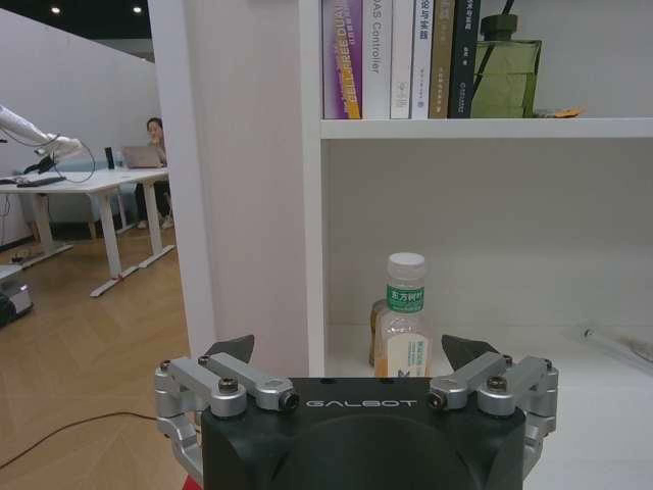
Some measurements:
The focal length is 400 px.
Question: How far is it from the point at (139, 350) over to the small bottle at pixel (404, 315) (centimetres)?
Answer: 197.3

Question: Camera-to-small bottle at pixel (404, 315) range (centimetres)?
Answer: 43.5

Question: please estimate depth for the point at (450, 67)
Answer in centimetres.
Answer: 42.7

Question: Measure how much further back the point at (139, 350) is relative to the point at (596, 362). Answer in centimetres.
Answer: 145.0

Question: how far is the point at (450, 67) from the point at (548, 313) in real life
Answer in centimetres.
Answer: 49.0

Question: Tell me the distance from the camera to the point at (269, 332). Answer in centimetres.
Answer: 74.5

